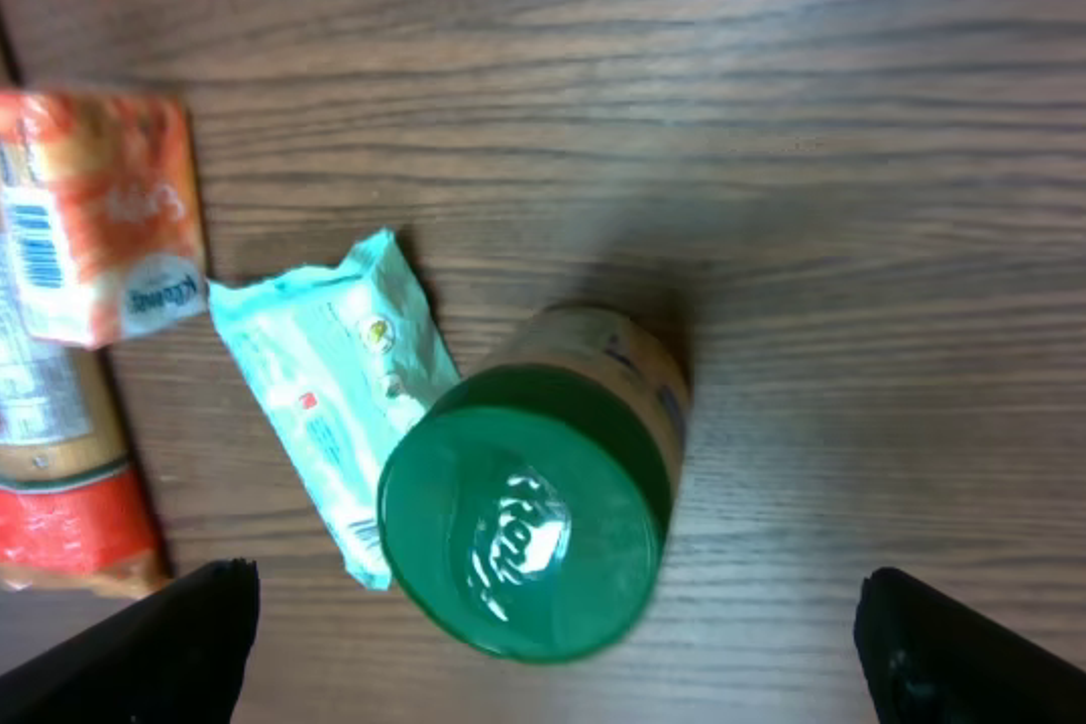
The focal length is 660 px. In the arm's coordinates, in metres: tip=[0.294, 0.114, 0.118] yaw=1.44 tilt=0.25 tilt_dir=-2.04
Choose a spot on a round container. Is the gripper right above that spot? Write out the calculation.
Round container: pixel (531, 472)
Where the gripper would land: (605, 469)
Error right in the image ≈ -0.015 m
Error up in the image ≈ -0.003 m
Image right, in the arm's axes = (cos(yaw), sin(yaw)) = (cos(1.44), sin(1.44)) = (0.130, 0.991)
Image up, in the arm's axes = (-sin(yaw), cos(yaw)) = (-0.991, 0.130)
Move = error right * image right + error up * image up = -0.015 * (0.130, 0.991) + (-0.003) * (-0.991, 0.130) = (0.001, -0.015) m
New position = tip + move = (0.294, 0.114) + (0.001, -0.015) = (0.295, 0.099) m
Length of the move = sqrt(0.001^2 + (-0.015)^2) = 0.015 m
Lined up (within 0.02 m)? 0.015 < 0.02, so yes
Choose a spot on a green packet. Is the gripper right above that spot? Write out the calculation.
Green packet: pixel (330, 333)
Where the gripper would land: (605, 469)
Error right in the image ≈ -0.097 m
Error up in the image ≈ 0.003 m
Image right, in the arm's axes = (cos(yaw), sin(yaw)) = (cos(1.44), sin(1.44)) = (0.130, 0.991)
Image up, in the arm's axes = (-sin(yaw), cos(yaw)) = (-0.991, 0.130)
Move = error right * image right + error up * image up = -0.097 * (0.130, 0.991) + 0.003 * (-0.991, 0.130) = (-0.016, -0.096) m
New position = tip + move = (0.294, 0.114) + (-0.016, -0.096) = (0.278, 0.018) m
Length of the move = sqrt((-0.016)^2 + (-0.096)^2) = 0.097 m
Lined up (within 0.02 m)? 0.097 >= 0.02, so no
